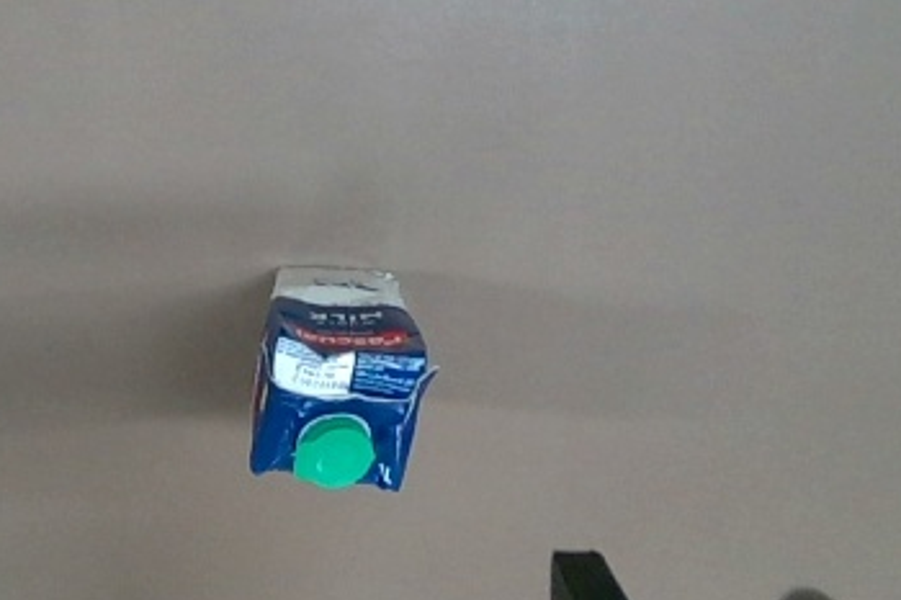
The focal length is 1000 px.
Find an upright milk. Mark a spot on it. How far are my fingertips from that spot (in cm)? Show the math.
Where the fingertips would meet: pixel (257, 570), depth ≈ 16.4 cm
Upright milk: pixel (341, 410), depth ≈ 42.7 cm
Forward = object depth − fingertip depth = 42.7 − 16.4 = 26.3 cm
Right of the fingertips ≈ 1.9 cm
Down from the fingertips ≈ 2.7 cm
Distance = √(forward² + right² + down²) = √(26.3² + 1.9² + 2.7²) = 26.5 cm
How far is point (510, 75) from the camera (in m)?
0.602
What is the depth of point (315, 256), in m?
0.623
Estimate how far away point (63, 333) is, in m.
0.634
